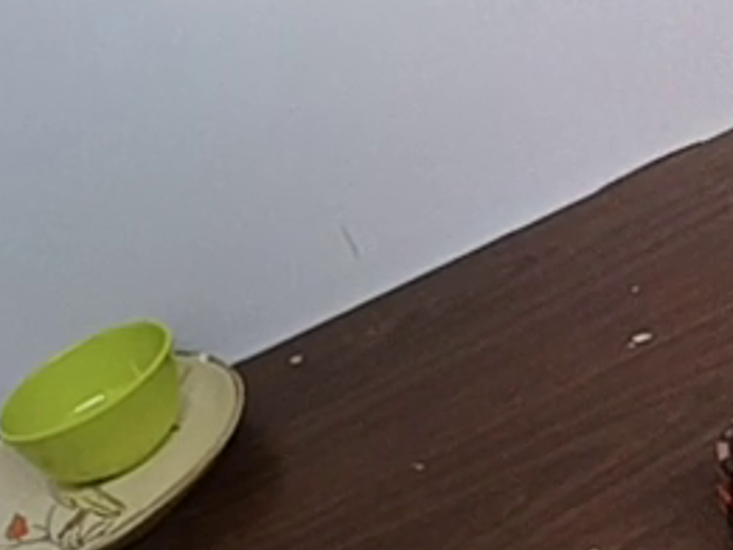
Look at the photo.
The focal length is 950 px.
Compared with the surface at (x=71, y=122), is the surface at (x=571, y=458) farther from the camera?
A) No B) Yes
A
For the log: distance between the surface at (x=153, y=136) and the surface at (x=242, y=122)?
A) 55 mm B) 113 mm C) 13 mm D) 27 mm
A
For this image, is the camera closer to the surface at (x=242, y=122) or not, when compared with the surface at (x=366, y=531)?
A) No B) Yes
A
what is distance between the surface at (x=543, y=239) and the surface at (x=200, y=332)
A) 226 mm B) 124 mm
A
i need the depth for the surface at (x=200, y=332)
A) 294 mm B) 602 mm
B
